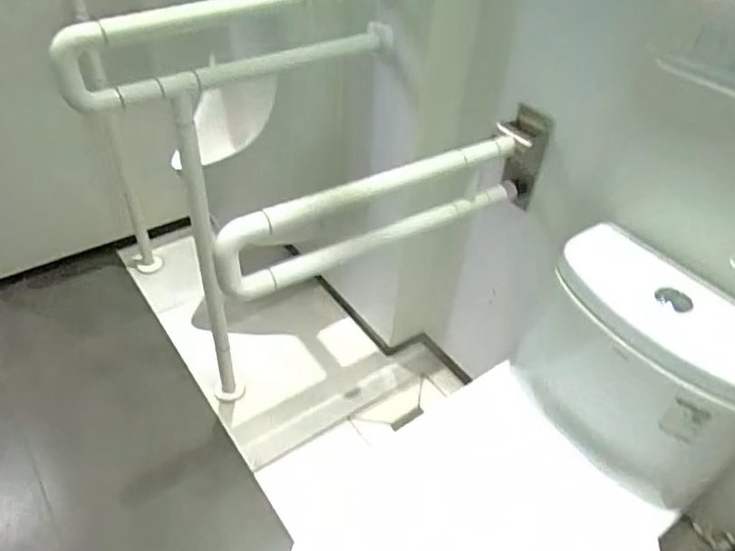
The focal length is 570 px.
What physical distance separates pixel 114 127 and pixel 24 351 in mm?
684

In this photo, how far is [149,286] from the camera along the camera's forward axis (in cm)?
196.0

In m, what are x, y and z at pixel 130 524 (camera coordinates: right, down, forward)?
(-0.557, 0.584, 1.331)

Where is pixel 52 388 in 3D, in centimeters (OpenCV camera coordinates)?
(-85.8, 30.7, 154.3)

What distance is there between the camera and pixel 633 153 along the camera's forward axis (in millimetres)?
934

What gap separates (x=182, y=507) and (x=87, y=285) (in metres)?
0.84

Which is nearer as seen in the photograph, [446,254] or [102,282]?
[446,254]

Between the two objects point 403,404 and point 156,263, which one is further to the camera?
point 156,263

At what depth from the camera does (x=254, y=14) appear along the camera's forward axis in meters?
0.99

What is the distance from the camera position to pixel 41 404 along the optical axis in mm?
1504

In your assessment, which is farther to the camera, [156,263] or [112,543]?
[156,263]

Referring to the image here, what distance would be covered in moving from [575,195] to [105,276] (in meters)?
1.52

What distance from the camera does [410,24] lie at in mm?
1075

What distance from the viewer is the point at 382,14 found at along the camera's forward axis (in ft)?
3.56

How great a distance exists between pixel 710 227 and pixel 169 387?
136.2 centimetres

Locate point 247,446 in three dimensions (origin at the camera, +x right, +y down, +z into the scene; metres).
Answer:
(-0.304, 0.434, 1.442)

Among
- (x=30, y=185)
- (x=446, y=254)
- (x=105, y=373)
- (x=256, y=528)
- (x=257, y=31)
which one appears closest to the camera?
(x=257, y=31)

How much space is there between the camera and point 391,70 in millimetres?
1132

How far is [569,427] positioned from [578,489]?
0.10 metres

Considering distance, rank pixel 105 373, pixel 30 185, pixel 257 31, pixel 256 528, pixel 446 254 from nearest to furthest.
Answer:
pixel 257 31
pixel 256 528
pixel 446 254
pixel 105 373
pixel 30 185

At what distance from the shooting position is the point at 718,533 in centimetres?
103.3

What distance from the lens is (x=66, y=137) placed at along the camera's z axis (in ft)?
5.57

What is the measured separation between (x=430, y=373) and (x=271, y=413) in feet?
1.49
